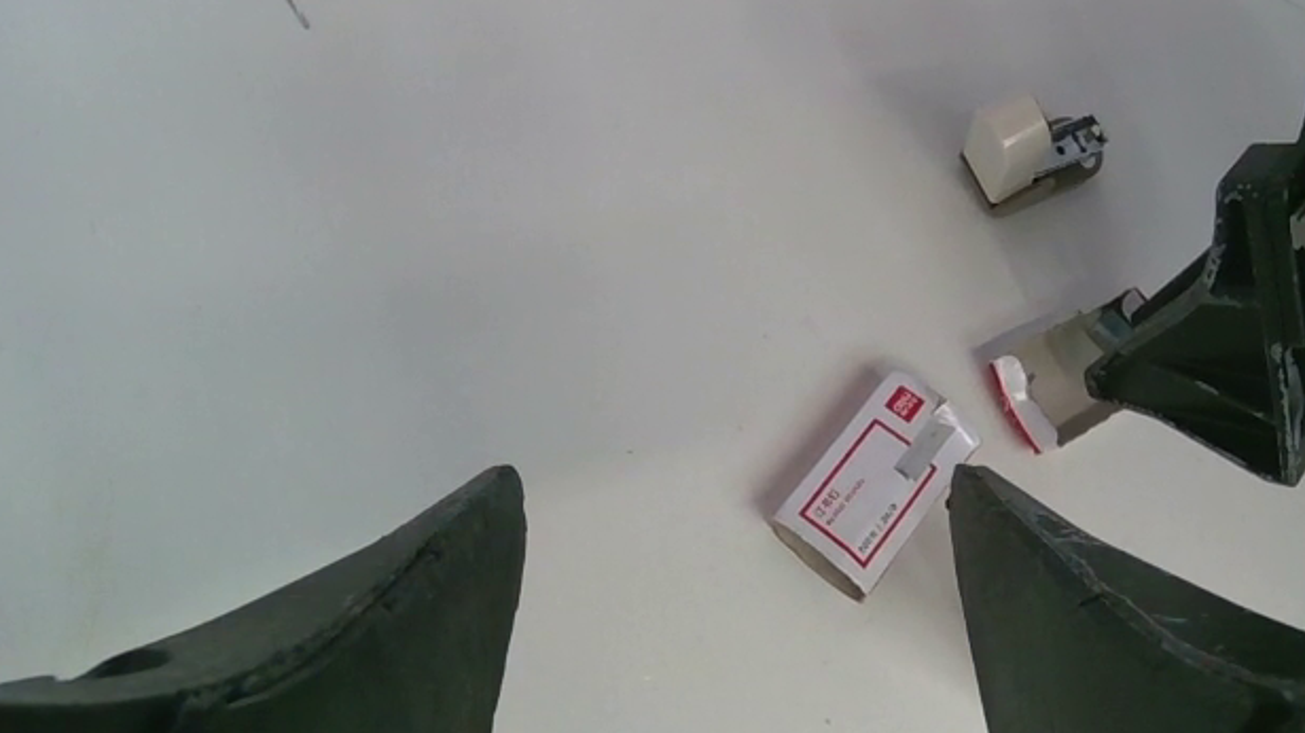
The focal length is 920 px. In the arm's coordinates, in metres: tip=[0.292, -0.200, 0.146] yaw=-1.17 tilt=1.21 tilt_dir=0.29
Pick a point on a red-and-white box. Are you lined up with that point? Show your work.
Red-and-white box: at (878, 481)
Going straight down, the gripper lands at: (616, 574)
Offset right in the picture: about 0.078 m
Offset up in the picture: about 0.029 m
Picture right, in the arm's axes = (cos(yaw), sin(yaw)) = (cos(-1.17), sin(-1.17)) = (0.390, -0.921)
Picture up, in the arm's axes = (-sin(yaw), cos(yaw)) = (0.921, 0.390)
Move = offset right * picture right + offset up * picture up = 0.078 * (0.390, -0.921) + 0.029 * (0.921, 0.390) = (0.057, -0.061) m
Target = tip + move = (0.292, -0.200) + (0.057, -0.061) = (0.349, -0.261) m
Length of the move = sqrt(0.057^2 + (-0.061)^2) = 0.083 m
Lined up (within 0.02 m)? 0.083 >= 0.02, so no
